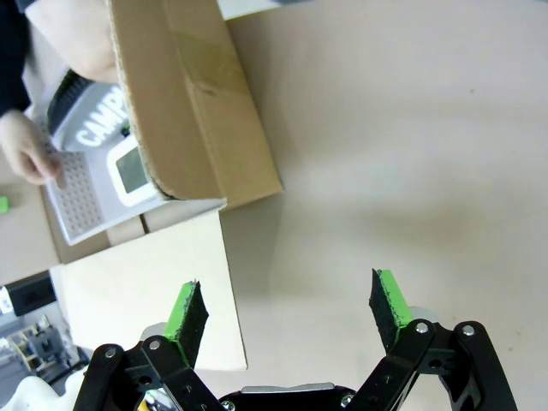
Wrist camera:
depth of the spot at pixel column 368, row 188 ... 279 millimeters
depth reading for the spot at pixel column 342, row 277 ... 307 millimeters
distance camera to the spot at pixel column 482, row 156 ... 224 millimeters
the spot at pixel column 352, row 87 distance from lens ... 266 millimeters
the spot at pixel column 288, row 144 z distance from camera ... 306 millimeters
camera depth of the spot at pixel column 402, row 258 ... 274 millimeters
